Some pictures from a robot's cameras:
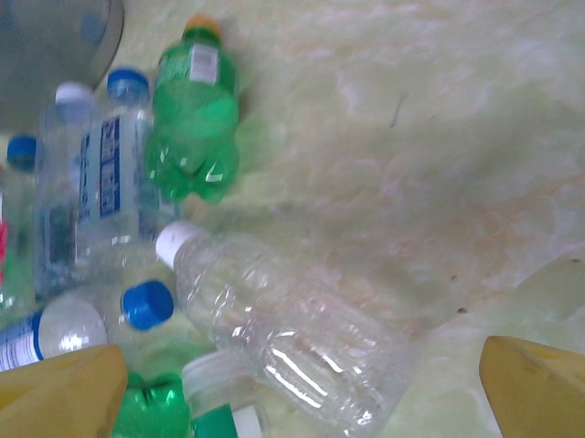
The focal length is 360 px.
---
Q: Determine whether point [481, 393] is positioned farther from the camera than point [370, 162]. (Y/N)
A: N
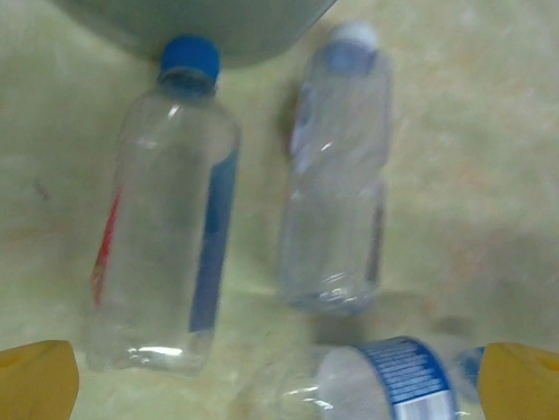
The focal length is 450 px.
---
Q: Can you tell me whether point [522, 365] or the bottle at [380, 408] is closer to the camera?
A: point [522, 365]
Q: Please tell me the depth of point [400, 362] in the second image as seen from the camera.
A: approximately 21.2 centimetres
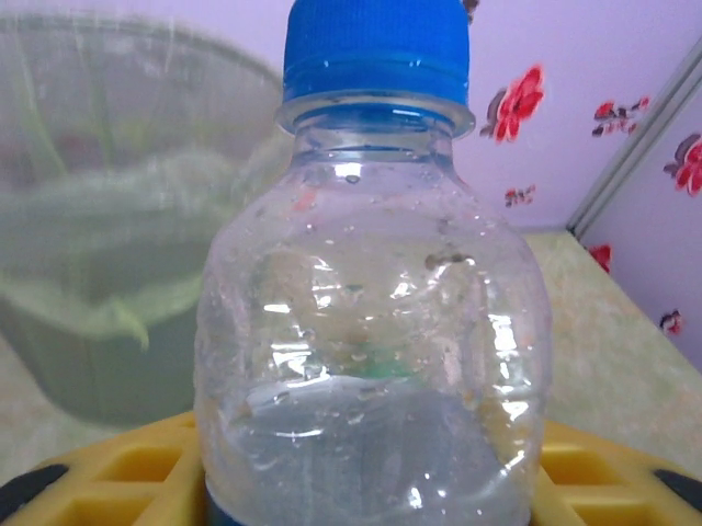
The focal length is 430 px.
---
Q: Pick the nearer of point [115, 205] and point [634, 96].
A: point [115, 205]
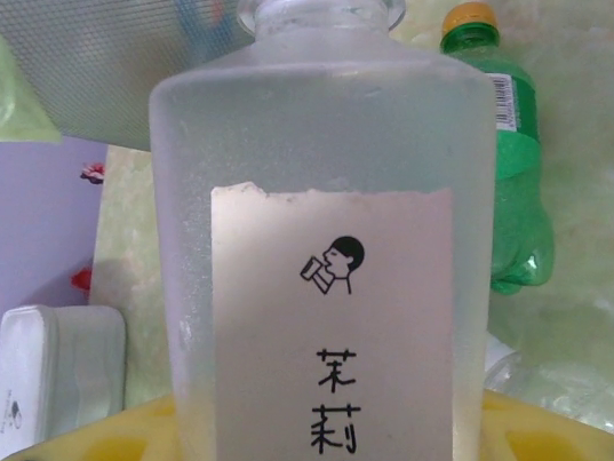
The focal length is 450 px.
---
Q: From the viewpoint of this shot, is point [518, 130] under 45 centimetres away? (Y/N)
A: Y
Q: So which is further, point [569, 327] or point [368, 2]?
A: point [569, 327]
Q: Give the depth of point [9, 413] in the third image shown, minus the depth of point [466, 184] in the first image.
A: 17.6 centimetres
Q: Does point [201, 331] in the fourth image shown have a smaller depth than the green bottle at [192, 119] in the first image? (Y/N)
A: Y
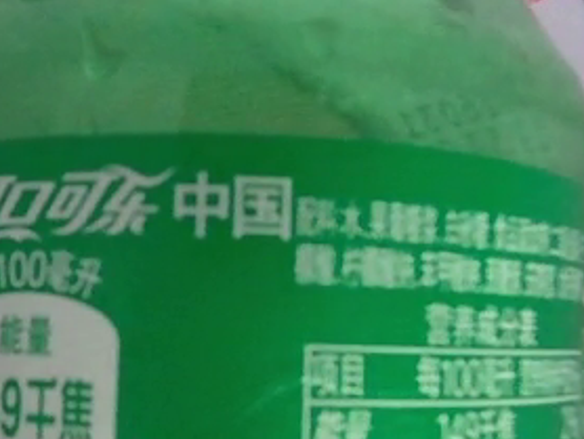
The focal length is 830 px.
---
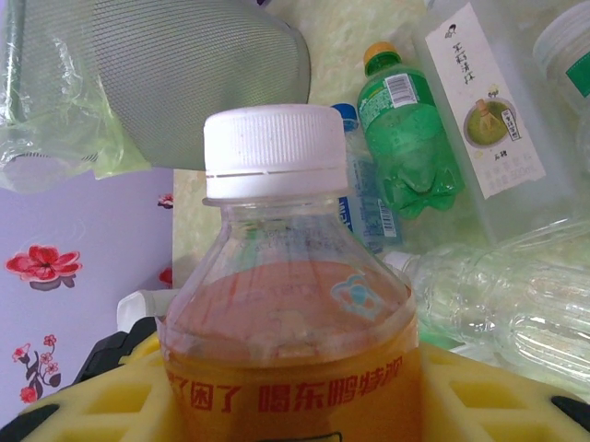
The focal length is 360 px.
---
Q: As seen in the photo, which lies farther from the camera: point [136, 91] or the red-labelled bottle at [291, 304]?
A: point [136, 91]
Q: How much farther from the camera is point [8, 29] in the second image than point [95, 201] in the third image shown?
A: 3.0 centimetres
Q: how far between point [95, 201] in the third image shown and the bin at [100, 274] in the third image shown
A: approximately 5.6 centimetres
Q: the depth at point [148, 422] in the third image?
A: approximately 40.5 centimetres
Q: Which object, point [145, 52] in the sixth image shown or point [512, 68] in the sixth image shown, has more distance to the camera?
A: point [145, 52] in the sixth image shown
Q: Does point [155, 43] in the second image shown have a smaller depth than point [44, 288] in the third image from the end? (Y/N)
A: Y
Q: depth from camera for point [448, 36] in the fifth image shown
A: approximately 6.6 centimetres
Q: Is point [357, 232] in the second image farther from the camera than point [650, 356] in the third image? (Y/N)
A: N
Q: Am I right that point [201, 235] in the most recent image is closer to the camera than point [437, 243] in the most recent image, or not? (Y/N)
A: N
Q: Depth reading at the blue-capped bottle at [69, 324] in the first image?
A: approximately 22.2 centimetres
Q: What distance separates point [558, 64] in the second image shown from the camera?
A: approximately 46.9 centimetres
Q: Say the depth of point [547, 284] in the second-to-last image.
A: approximately 6.8 centimetres
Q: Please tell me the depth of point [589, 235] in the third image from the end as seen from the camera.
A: approximately 21.6 centimetres
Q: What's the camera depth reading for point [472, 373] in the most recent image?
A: approximately 7.1 centimetres
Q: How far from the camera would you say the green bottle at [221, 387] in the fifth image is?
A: approximately 5.4 centimetres
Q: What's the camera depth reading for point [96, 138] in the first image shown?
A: approximately 25.2 centimetres
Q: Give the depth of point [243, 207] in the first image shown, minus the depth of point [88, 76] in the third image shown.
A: -11.5 centimetres
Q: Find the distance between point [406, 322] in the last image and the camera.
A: approximately 6.7 centimetres
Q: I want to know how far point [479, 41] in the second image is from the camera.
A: approximately 41.5 centimetres
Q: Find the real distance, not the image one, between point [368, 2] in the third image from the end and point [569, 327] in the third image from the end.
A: approximately 20.5 centimetres
